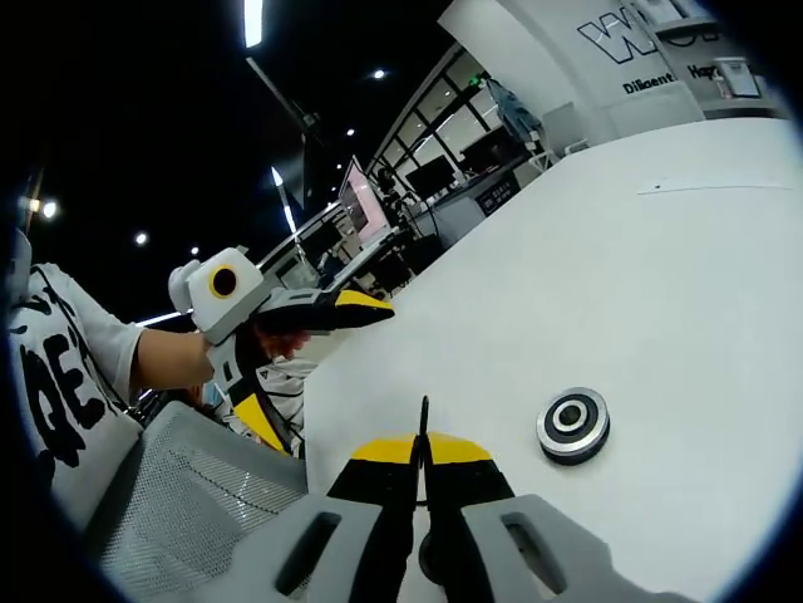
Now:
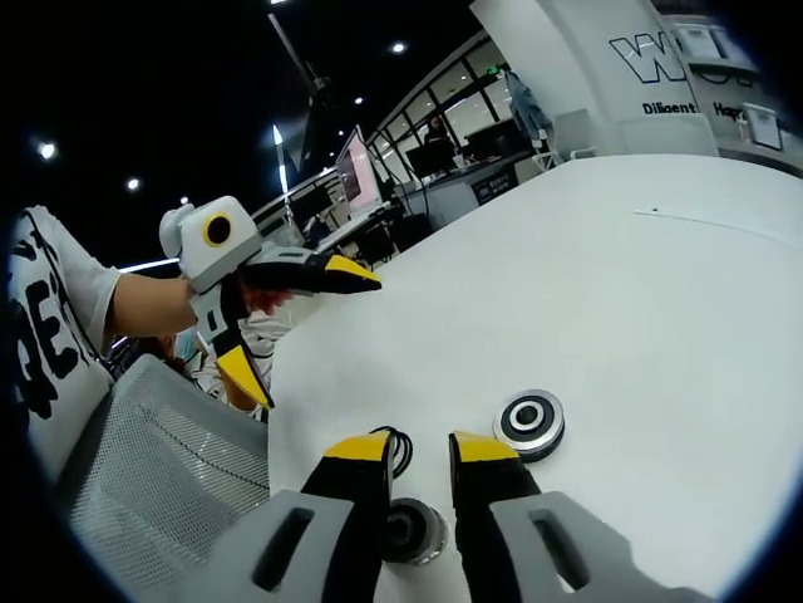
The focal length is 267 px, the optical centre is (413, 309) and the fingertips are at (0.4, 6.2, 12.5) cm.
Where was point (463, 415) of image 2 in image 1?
[500, 426]
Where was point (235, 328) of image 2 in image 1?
[250, 376]
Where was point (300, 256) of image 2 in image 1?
[310, 297]
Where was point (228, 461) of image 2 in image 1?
[269, 500]
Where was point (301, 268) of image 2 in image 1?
[313, 307]
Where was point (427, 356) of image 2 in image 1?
[456, 373]
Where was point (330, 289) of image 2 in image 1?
[344, 325]
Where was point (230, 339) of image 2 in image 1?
[244, 388]
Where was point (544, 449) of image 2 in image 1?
[591, 448]
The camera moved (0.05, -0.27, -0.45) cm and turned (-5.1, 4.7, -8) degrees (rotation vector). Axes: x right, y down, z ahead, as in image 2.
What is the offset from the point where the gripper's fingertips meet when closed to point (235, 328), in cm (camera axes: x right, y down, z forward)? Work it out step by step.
Same point in image 1: (250, 376)
Lens distortion: too large to triangulate
Estimated depth ≈ 16.6 cm
Right of the camera ≈ -13.2 cm
Down from the camera ≈ 1.4 cm
Offset = (right, down, depth) - fingertips = (-13.2, 1.4, 16.6) - (0.4, 6.2, 12.5) = (-13.6, -4.8, 4.1) cm
Between the fingers? no
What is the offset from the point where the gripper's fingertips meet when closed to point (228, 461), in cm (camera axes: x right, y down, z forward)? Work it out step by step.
Same point in image 1: (269, 500)
Lens distortion: too large to triangulate
Estimated depth ≈ 21.9 cm
Right of the camera ≈ -21.7 cm
Down from the camera ≈ 17.9 cm
Offset = (right, down, depth) - fingertips = (-21.7, 17.9, 21.9) - (0.4, 6.2, 12.5) = (-22.1, 11.7, 9.4) cm
Between the fingers? no
